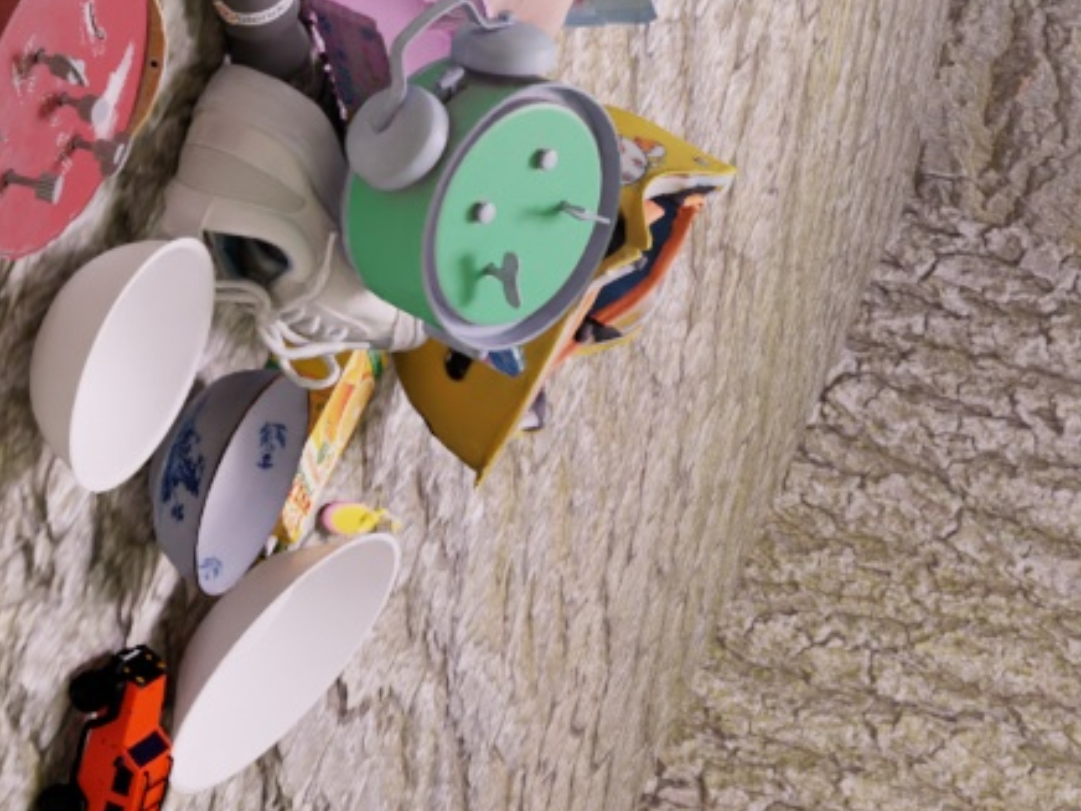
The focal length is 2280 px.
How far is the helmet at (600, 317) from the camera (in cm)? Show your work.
Edges: (690, 142), (435, 436)
Real size across the view ≈ 22.5 cm
Size in the image = √((690 - 435)² + (436 - 142)²) = 389 px
Distance = focal length · real size / size in the image = 2280 · 22.5 / 389 = 131.9 cm
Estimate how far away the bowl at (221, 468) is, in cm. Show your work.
Edges: (280, 372), (198, 591)
Real size across the view ≈ 11.3 cm
Size in the image = √((280 - 198)² + (591 - 372)²) = 234 px
Distance = focal length · real size / size in the image = 2280 · 11.3 / 234 = 110.1 cm
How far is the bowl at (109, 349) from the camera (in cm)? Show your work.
Edges: (192, 237), (84, 489)
Real size across the view ≈ 11.3 cm
Size in the image = √((192 - 84)² + (489 - 237)²) = 274 px
Distance = focal length · real size / size in the image = 2280 · 11.3 / 274 = 94.0 cm
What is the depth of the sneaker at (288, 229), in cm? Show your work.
Edges: (225, 63), (354, 349)
Real size across the view ≈ 14.6 cm
Size in the image = √((354 - 225)² + (349 - 63)²) = 314 px
Distance = focal length · real size / size in the image = 2280 · 14.6 / 314 = 106.0 cm
